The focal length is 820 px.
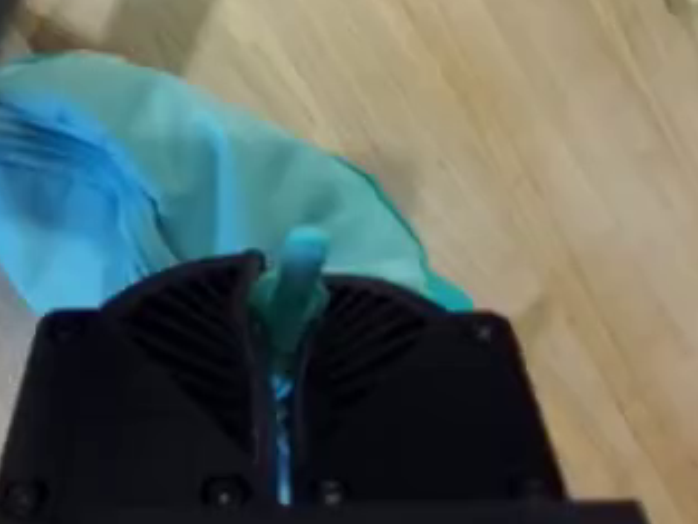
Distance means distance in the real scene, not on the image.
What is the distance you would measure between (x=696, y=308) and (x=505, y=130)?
0.13 m

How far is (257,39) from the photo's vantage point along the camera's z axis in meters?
0.35

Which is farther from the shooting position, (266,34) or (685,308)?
(685,308)

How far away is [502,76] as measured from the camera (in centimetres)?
38.1

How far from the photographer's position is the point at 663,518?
427 millimetres

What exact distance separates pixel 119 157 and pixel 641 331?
0.28m

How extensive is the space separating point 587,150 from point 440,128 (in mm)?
74

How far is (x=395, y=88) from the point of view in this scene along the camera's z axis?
0.37 metres

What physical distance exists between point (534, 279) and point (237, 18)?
18.3 cm

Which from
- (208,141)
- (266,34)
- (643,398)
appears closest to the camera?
(208,141)

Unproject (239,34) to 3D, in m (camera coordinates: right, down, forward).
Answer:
(-0.048, -0.099, 0.346)

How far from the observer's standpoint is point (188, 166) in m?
0.23

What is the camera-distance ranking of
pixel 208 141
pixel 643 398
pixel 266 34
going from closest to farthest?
pixel 208 141
pixel 266 34
pixel 643 398

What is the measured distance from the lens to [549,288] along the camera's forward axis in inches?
15.67

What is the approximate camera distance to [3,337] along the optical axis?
332mm

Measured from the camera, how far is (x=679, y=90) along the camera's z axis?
406 millimetres

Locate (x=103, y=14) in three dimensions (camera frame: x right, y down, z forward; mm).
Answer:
(-103, -104, 329)

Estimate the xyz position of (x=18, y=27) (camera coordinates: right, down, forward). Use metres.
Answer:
(-0.137, -0.097, 0.321)

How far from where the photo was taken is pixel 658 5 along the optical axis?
0.40m

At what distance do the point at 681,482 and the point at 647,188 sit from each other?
0.481 ft

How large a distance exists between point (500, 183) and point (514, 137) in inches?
0.89

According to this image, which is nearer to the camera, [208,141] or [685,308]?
[208,141]
